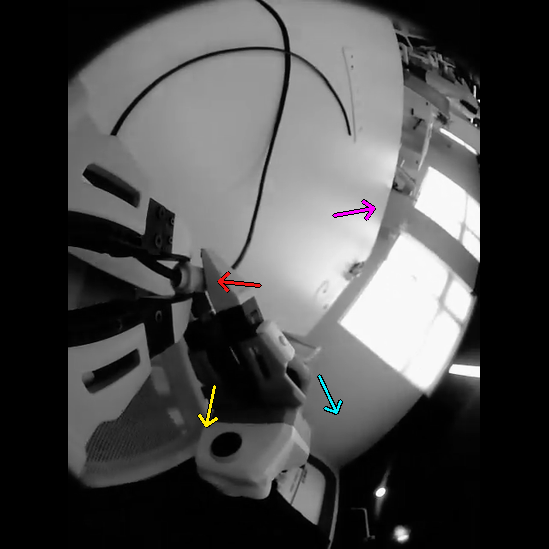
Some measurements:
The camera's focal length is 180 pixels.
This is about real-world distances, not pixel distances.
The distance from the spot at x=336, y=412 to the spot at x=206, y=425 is 91.5 inches.
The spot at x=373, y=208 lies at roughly 32.9 inches from the camera.
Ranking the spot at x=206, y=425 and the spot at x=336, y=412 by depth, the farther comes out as the spot at x=336, y=412.
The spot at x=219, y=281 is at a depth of 4.5 inches.
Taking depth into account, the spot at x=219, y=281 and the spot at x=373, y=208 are 39.6 inches apart.
